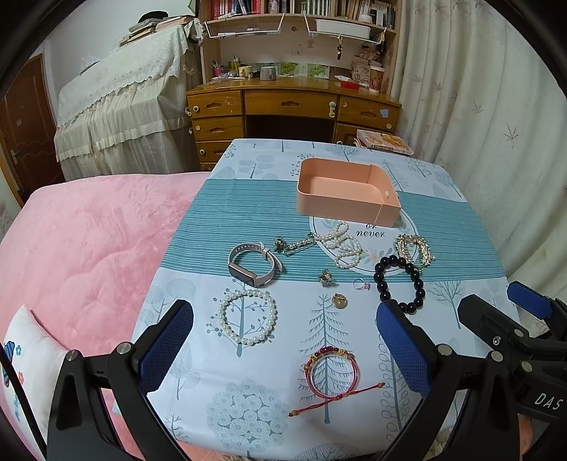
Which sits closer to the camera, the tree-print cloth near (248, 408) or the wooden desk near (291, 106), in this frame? The tree-print cloth
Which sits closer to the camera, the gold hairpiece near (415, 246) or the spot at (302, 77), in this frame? The gold hairpiece near (415, 246)
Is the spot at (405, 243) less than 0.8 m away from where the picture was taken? Yes
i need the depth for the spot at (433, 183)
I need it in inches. 18.2 in
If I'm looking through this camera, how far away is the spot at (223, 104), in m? 0.989 m
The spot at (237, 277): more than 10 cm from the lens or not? Yes
